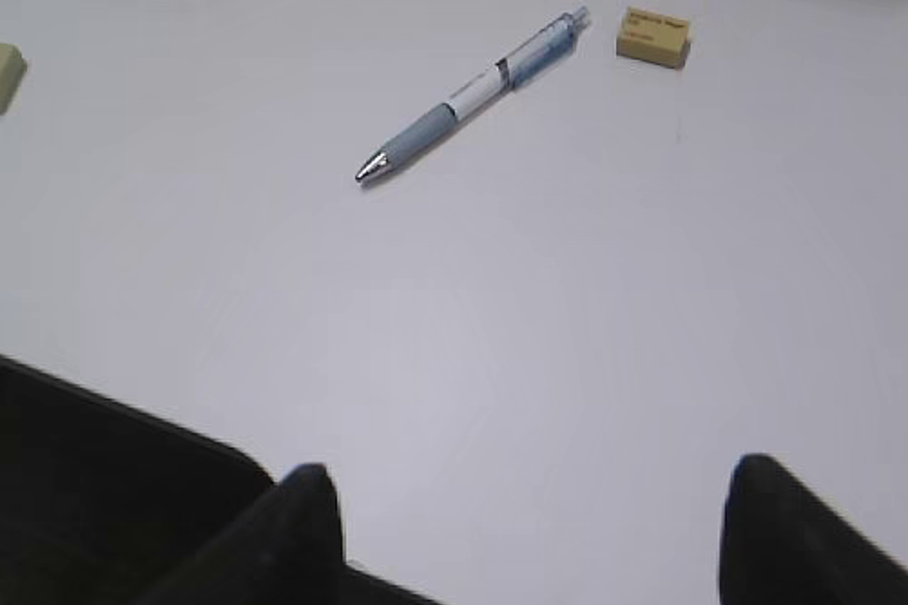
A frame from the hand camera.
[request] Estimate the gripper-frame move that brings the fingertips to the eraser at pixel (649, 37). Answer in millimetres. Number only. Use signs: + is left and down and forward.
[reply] -60, -30, 347
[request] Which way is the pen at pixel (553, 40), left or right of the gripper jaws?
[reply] right
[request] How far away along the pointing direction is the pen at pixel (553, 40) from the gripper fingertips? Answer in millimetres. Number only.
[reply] 348
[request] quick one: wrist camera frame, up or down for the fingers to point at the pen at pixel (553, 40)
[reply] up
